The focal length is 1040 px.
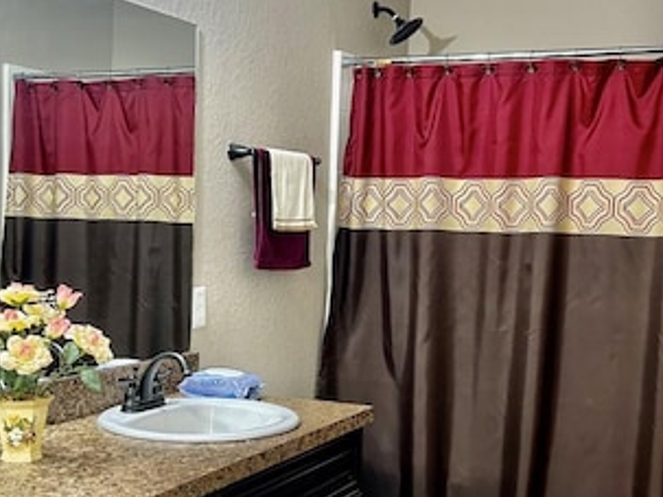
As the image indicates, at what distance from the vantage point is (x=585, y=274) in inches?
134

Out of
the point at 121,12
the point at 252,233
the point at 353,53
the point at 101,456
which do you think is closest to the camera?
the point at 101,456

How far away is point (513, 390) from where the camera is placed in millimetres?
3473

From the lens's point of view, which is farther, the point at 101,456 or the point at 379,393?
the point at 379,393

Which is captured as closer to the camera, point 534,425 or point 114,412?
point 114,412

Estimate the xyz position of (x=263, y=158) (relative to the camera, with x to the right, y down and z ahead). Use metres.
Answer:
(-0.20, -0.26, 3.02)

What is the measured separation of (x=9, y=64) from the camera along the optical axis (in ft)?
7.35

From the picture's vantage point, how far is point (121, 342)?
260 cm

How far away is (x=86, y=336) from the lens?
7.09 ft

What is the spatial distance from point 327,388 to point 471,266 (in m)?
0.68

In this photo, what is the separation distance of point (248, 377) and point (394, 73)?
1388 millimetres

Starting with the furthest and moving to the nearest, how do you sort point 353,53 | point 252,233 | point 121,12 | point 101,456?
1. point 353,53
2. point 252,233
3. point 121,12
4. point 101,456

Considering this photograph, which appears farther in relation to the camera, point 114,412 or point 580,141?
point 580,141

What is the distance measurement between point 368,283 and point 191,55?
1202mm

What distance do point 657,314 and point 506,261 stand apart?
1.65 ft

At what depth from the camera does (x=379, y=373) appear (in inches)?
143

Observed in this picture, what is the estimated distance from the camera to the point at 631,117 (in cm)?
335

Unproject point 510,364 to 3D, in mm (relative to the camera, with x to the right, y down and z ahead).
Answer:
(595, 388, 3476)

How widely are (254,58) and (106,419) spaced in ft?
4.22

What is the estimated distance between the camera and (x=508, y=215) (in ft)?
11.4

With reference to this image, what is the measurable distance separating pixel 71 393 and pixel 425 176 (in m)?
1.64

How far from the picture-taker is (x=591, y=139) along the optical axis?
339cm

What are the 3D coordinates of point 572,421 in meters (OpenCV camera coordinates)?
(0.78, 0.57, 3.42)
